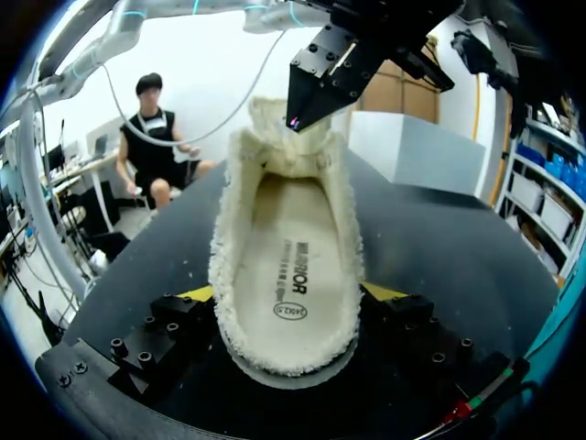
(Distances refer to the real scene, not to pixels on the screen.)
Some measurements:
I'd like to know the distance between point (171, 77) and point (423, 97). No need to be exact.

~2174mm

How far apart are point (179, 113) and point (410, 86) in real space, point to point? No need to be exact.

~1954mm

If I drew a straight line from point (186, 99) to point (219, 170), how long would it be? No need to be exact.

~1495mm

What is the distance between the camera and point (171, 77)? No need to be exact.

~1141mm

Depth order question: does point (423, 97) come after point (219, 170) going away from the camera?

yes

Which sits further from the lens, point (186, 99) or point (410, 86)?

point (186, 99)

